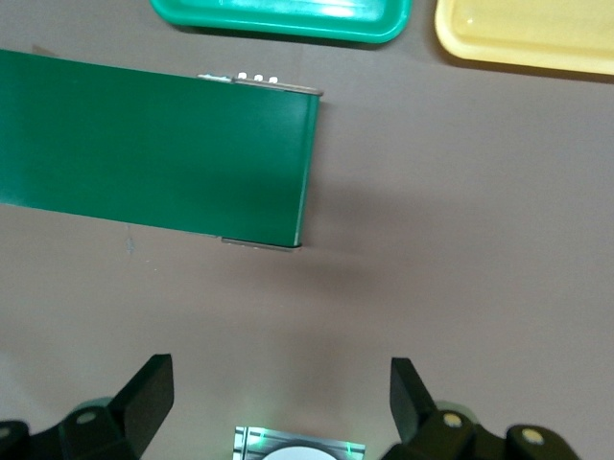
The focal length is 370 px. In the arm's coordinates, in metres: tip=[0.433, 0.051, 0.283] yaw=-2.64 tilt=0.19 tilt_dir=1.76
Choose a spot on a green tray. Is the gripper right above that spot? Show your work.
Green tray: pixel (371, 21)
Spot straight below the gripper: (311, 211)
Offset right in the picture: about 0.061 m
Offset up in the picture: about 0.199 m
Picture right, in the arm's axes = (cos(yaw), sin(yaw)) = (cos(-2.64), sin(-2.64)) = (-0.877, -0.481)
Picture up, in the arm's axes = (-sin(yaw), cos(yaw)) = (0.481, -0.877)
Move = offset right * picture right + offset up * picture up = 0.061 * (-0.877, -0.481) + 0.199 * (0.481, -0.877) = (0.042, -0.204) m
Goal = tip + move = (0.433, 0.051) + (0.042, -0.204) = (0.475, -0.153) m
Length of the move = sqrt(0.042^2 + (-0.204)^2) = 0.208 m
Lined up (within 0.02 m)? 0.208 >= 0.02, so no
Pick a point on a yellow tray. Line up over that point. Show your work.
Yellow tray: pixel (554, 34)
Spot straight below the gripper: (311, 211)
Offset right in the picture: about 0.243 m
Offset up in the picture: about 0.185 m
Picture right, in the arm's axes = (cos(yaw), sin(yaw)) = (cos(-2.64), sin(-2.64)) = (-0.877, -0.481)
Picture up, in the arm's axes = (-sin(yaw), cos(yaw)) = (0.481, -0.877)
Move = offset right * picture right + offset up * picture up = 0.243 * (-0.877, -0.481) + 0.185 * (0.481, -0.877) = (-0.124, -0.279) m
Goal = tip + move = (0.433, 0.051) + (-0.124, -0.279) = (0.309, -0.228) m
Length of the move = sqrt((-0.124)^2 + (-0.279)^2) = 0.305 m
Already lined up (within 0.02 m)? 0.305 >= 0.02, so no
